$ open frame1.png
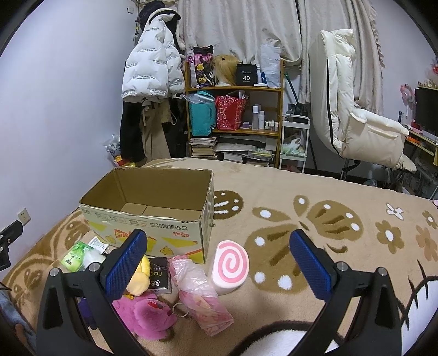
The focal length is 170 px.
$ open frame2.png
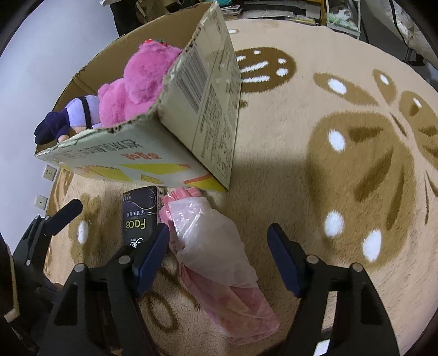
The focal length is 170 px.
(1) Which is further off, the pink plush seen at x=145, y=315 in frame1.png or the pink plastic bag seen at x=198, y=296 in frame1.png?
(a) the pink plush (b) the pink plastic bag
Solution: b
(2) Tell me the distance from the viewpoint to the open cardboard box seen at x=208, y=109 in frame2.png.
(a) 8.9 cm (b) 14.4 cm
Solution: a
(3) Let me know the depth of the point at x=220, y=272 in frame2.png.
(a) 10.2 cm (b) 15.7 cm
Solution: a
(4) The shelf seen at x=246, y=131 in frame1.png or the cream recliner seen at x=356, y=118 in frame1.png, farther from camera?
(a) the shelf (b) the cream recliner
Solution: a
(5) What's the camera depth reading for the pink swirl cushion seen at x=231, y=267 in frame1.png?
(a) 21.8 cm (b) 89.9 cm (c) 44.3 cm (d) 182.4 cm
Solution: a
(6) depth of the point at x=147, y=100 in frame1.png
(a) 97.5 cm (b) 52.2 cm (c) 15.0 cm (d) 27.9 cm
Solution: a
